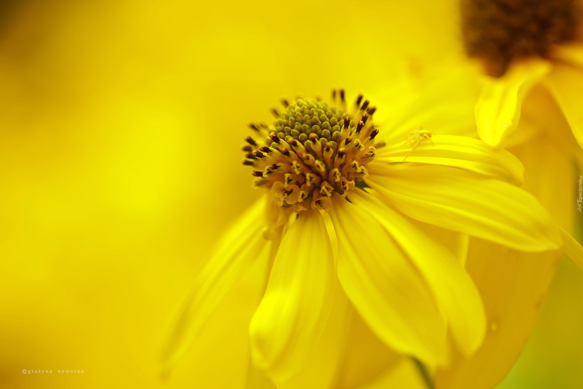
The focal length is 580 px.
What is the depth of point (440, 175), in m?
0.085
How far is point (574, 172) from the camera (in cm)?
10.1
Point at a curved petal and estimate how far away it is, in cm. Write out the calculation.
Position in the image: (467, 205)
Edges: (369, 173), (558, 235)
Span in the image = √((558 - 369)² + (235 - 173)²) = 199 px
Physical span ≈ 2.7 cm
Distance = focal length · physical span / span in the image = 580 · 2.7 / 199 = 7.9 cm
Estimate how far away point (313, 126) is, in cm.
9.3
